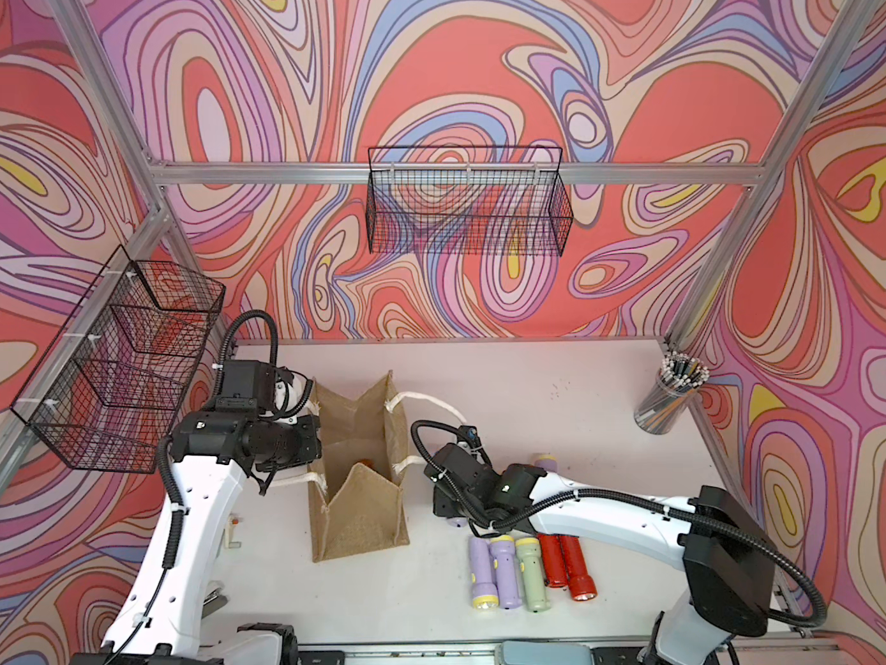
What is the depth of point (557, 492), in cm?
56.5
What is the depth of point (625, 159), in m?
0.909
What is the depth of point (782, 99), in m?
0.829
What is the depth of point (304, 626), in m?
0.829
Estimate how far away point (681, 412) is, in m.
1.000
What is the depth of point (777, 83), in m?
0.811
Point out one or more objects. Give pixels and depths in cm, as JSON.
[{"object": "aluminium frame post", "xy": [168, 206], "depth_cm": 94.6}, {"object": "metal cup with pencils", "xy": [679, 377], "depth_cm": 92.0}]
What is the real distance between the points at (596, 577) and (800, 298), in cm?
61.8
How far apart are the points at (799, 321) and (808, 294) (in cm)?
4.9
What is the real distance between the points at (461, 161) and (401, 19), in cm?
25.0
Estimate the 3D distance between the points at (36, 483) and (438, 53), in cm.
91.1
